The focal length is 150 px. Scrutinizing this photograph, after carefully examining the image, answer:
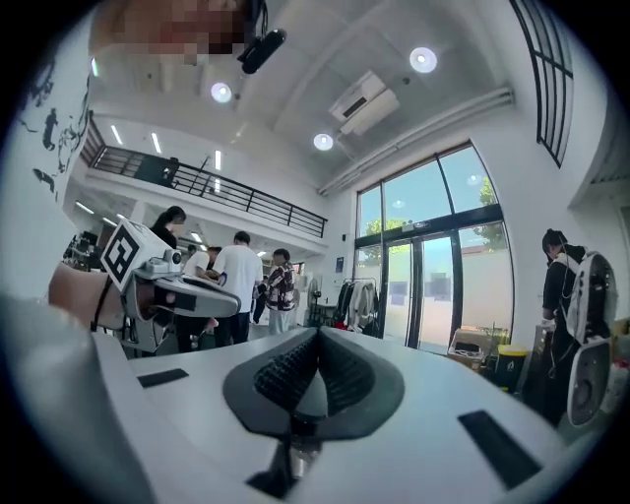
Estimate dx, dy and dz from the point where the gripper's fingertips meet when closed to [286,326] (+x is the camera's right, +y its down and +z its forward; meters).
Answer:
(-0.537, 1.153, 2.299)

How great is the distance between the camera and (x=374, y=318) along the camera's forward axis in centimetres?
339.0

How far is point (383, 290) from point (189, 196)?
6057 mm

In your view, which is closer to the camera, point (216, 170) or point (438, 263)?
point (438, 263)

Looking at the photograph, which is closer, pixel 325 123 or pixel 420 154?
pixel 420 154

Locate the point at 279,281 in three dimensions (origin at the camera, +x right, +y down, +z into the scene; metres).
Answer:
(-0.640, 0.400, 2.358)

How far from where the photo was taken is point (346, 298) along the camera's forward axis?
391.8 centimetres

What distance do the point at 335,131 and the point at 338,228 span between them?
3476 millimetres

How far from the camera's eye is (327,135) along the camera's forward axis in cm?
384.5

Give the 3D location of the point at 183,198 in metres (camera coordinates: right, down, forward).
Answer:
(-3.870, -1.669, 3.252)

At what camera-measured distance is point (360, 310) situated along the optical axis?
3.427 meters

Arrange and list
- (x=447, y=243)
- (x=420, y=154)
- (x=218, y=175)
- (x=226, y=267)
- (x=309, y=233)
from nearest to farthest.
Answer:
1. (x=226, y=267)
2. (x=447, y=243)
3. (x=420, y=154)
4. (x=218, y=175)
5. (x=309, y=233)

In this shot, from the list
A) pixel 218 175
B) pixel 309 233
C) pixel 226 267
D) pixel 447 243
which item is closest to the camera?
pixel 226 267

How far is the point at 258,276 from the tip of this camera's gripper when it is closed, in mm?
2027

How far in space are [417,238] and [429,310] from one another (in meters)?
1.705

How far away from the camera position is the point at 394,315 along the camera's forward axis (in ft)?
10.918

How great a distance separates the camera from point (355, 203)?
523.8 centimetres

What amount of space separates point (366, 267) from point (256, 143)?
581.3 centimetres

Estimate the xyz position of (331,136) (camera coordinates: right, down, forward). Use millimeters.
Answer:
(444, -4209, 4384)

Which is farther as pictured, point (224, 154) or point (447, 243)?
point (224, 154)

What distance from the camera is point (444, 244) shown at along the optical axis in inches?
105.96

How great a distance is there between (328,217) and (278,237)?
7.886 feet

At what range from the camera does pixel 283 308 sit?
7.464 feet

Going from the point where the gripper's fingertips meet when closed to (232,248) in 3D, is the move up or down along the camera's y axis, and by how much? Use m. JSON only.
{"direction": "up", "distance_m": 0.153}

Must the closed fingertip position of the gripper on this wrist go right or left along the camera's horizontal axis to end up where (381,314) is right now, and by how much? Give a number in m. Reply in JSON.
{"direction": "right", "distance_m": 1.620}

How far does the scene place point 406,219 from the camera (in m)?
3.631

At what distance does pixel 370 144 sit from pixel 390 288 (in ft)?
15.611
